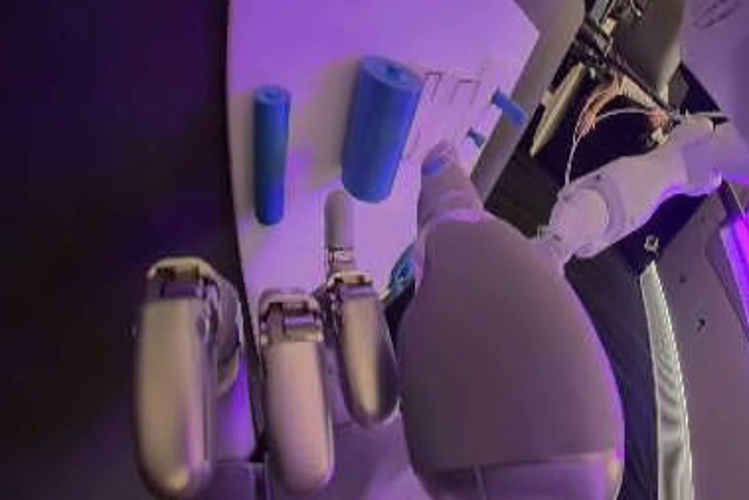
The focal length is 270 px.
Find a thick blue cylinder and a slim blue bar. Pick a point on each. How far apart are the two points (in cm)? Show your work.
Thick blue cylinder: at (380, 125), depth ≈ 12.2 cm
Slim blue bar: at (271, 149), depth ≈ 9.0 cm
Gap across the image ≈ 4.3 cm
Depth gap = 12.2 - 9.0 = 3.2 cm
Total distance = sqrt(gap across the image^2 + depth gap^2) = sqrt(4.3^2 + 3.2^2) = 5.4 cm
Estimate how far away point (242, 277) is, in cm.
14.4
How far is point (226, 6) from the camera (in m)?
0.061
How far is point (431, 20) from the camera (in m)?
0.137
